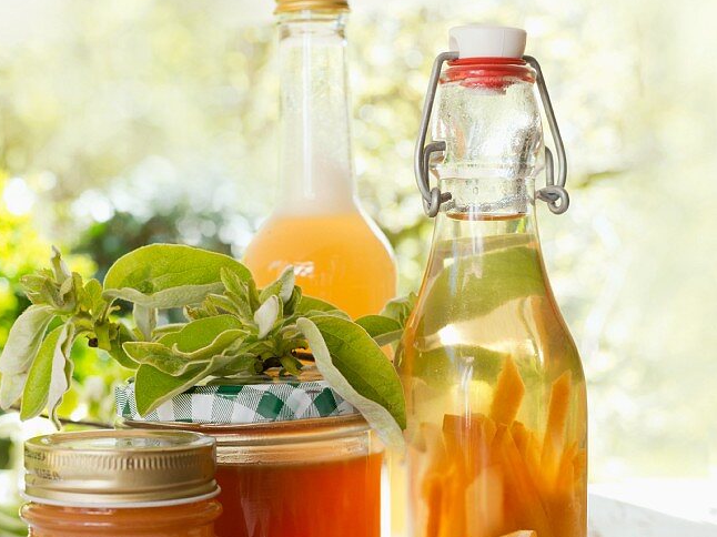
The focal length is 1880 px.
<question>Determine whether the glass bottle with gold cap located at column 319, row 161 or the green leaf sprig located at column 199, row 335 is closer to the camera.</question>
<answer>Of the glass bottle with gold cap located at column 319, row 161 and the green leaf sprig located at column 199, row 335, the lower depth value goes to the green leaf sprig.</answer>
<question>camera to the swing-top glass bottle located at column 491, row 318 distance pls</question>
<answer>In camera coordinates, the swing-top glass bottle located at column 491, row 318 has a depth of 25.5 inches.</answer>
<question>How far does the glass jar with checkered lid located at column 284, row 478 lie from the point of view of this shot?</question>
<answer>The distance between the camera and the glass jar with checkered lid located at column 284, row 478 comes out to 25.1 inches.</answer>
<question>Point column 365, row 257 vs point column 483, row 387, which is nearer the lens?</question>
<answer>Looking at point column 365, row 257 and point column 483, row 387, the camera sits closer to point column 483, row 387.</answer>
<question>If you measured straight from the glass bottle with gold cap located at column 319, row 161 to the glass jar with checkered lid located at column 284, row 478 with a ruler, what would you get?</question>
<answer>Straight-line distance, the glass bottle with gold cap located at column 319, row 161 to the glass jar with checkered lid located at column 284, row 478: 6.9 inches.</answer>
<question>i need the depth for point column 537, row 307</question>
<answer>In this image, the depth of point column 537, row 307 is roughly 25.6 inches.</answer>
<question>So how far away from us is point column 270, row 365 in this picture?</question>
<answer>The distance between the camera and point column 270, row 365 comes out to 26.3 inches.</answer>
